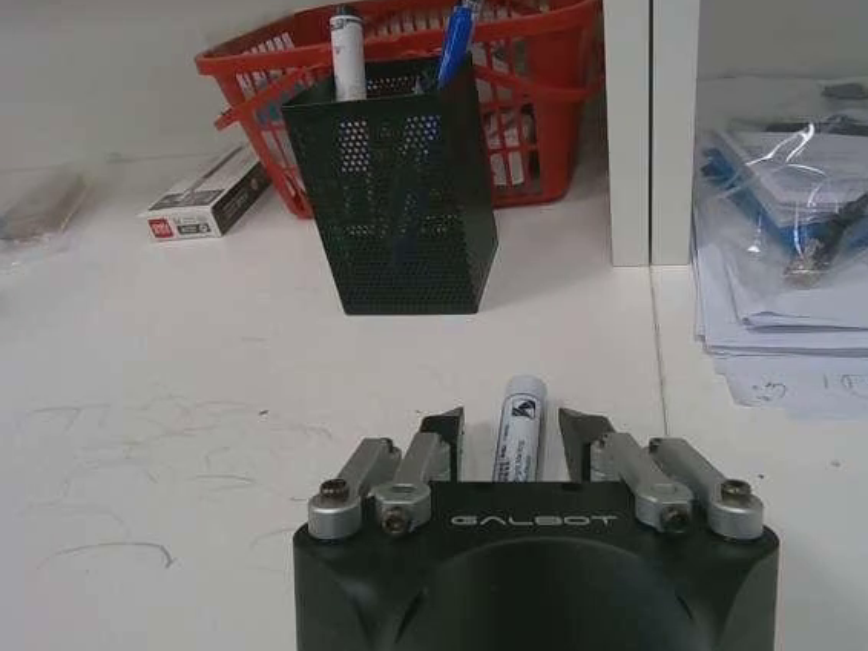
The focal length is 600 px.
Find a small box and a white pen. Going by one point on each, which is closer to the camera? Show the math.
Small box: pixel (207, 197), depth ≈ 43.2 cm
White pen: pixel (522, 432), depth ≈ 21.2 cm
Compare the depths: 21.2 < 43.2
Closer: white pen
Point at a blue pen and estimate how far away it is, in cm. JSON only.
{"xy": [454, 29], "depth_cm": 27.6}
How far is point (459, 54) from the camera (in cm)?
27.9
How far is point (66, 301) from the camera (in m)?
0.378
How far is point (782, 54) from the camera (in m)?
0.465
